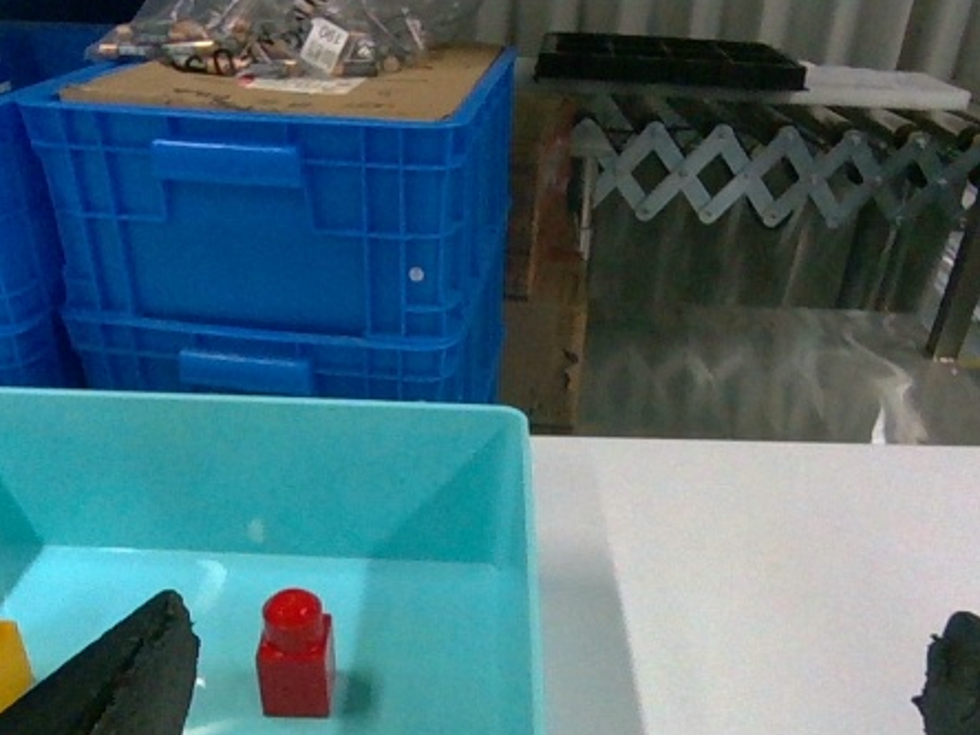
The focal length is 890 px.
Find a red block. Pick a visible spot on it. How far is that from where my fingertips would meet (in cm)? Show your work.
Where the fingertips would meet: at (547, 643), depth ≈ 10.1 cm
Red block: at (294, 654), depth ≈ 38.6 cm
Forward = object depth - fingertip depth = 38.6 - 10.1 = 28.5 cm
Right of the fingertips ≈ -8.4 cm
Down from the fingertips ≈ 6.9 cm
Total distance = √(forward² + right² + down²) = √(28.5² + (-8.4)² + 6.9²) = 30.5 cm
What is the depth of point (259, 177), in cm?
59.1
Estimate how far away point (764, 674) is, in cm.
44.8
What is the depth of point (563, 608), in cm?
48.4
